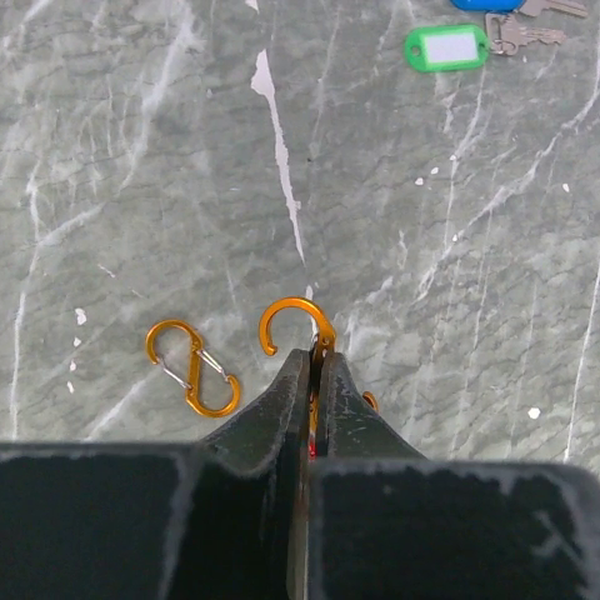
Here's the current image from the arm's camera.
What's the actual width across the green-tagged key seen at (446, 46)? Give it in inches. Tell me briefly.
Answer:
Width-wise, the green-tagged key seen at (446, 46) comes in at 0.9 inches.
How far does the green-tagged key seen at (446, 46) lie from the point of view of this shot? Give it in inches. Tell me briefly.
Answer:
The green-tagged key seen at (446, 46) lies at roughly 10.0 inches from the camera.
